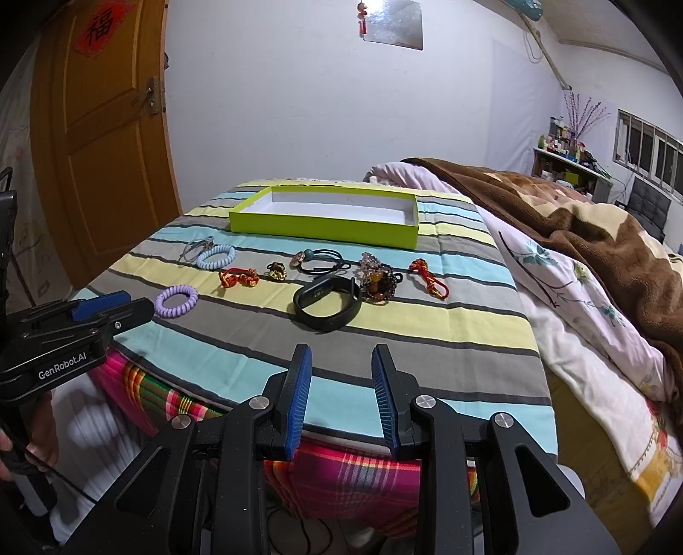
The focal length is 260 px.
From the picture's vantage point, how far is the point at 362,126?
1313mm

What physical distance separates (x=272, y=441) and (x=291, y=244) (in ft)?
0.987

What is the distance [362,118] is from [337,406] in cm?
153.9

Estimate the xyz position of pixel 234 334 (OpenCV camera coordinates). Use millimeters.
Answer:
(-92, 42, 213)

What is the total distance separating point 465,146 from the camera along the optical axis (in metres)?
1.515

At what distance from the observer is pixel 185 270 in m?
0.299

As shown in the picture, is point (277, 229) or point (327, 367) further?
point (277, 229)

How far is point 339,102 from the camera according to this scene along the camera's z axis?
3.929 feet

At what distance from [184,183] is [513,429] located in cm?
164.5

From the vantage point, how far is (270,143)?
1251 millimetres

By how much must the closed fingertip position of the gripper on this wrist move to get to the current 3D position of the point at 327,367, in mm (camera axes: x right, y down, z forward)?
(-11, 23, 60)

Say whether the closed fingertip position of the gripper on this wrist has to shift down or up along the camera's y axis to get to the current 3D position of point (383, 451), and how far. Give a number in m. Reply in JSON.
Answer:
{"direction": "down", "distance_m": 0.060}

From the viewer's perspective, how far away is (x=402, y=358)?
195 mm

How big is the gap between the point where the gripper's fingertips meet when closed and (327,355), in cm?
7.2

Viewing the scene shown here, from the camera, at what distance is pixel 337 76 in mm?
1100

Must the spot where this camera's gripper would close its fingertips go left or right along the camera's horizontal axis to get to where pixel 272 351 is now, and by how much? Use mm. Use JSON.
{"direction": "left", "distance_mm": 54}

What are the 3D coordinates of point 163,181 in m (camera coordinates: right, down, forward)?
(-0.781, -0.464, 0.901)

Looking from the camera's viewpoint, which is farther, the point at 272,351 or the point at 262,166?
the point at 262,166

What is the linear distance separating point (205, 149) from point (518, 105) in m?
2.320

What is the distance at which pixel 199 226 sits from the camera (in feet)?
1.322

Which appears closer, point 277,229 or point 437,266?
point 437,266

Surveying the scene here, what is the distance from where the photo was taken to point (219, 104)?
3.409 feet

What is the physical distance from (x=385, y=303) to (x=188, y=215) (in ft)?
1.440

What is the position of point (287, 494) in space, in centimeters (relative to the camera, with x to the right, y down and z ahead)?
(-3.7, 14.5, 13.8)

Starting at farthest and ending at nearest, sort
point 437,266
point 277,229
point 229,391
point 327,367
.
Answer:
point 277,229
point 437,266
point 327,367
point 229,391

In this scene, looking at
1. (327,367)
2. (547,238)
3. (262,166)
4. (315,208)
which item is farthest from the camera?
(262,166)

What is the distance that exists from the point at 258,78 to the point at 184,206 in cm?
85.2
